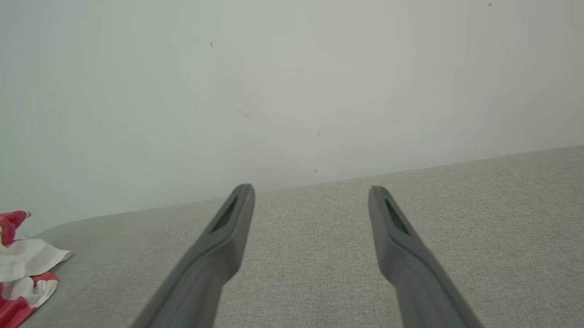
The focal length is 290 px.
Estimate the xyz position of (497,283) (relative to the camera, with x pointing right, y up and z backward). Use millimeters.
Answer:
(161, -94, -212)

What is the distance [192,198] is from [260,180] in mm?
207

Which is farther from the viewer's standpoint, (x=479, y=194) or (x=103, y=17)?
(x=103, y=17)

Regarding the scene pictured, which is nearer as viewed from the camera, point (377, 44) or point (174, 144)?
point (377, 44)

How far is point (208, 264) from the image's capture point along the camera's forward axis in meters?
0.09

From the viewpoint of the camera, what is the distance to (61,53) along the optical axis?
2.418 ft

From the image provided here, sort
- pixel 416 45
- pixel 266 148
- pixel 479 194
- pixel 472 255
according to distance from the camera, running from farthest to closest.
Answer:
pixel 266 148 → pixel 416 45 → pixel 479 194 → pixel 472 255

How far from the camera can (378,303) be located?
225 millimetres

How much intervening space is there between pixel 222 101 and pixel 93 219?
358mm

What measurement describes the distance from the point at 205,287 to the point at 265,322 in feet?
0.58

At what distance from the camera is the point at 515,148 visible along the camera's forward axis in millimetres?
627

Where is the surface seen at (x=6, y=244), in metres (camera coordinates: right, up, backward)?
(-0.378, -0.107, -0.400)

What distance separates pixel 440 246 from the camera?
0.27 meters

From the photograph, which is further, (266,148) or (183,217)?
(266,148)

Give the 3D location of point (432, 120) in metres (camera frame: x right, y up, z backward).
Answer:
(0.315, 0.099, -0.639)

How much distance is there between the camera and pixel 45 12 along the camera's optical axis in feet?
2.31

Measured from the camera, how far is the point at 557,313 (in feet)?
0.58

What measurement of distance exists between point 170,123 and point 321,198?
0.51 metres

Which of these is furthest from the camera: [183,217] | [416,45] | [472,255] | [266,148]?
[266,148]

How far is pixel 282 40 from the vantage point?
64.1 centimetres

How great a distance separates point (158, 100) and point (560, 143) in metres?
0.94

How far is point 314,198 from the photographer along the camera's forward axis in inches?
16.22

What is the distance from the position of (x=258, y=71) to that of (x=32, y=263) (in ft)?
1.68
